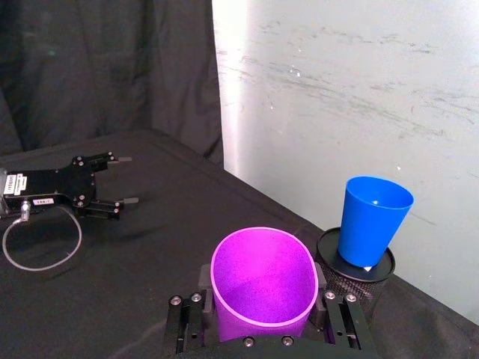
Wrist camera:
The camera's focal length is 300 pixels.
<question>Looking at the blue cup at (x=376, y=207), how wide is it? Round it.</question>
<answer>5 cm</answer>
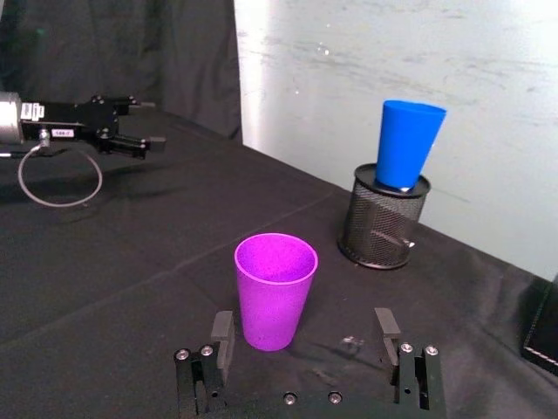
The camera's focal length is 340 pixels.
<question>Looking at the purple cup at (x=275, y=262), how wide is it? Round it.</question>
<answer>5 cm</answer>
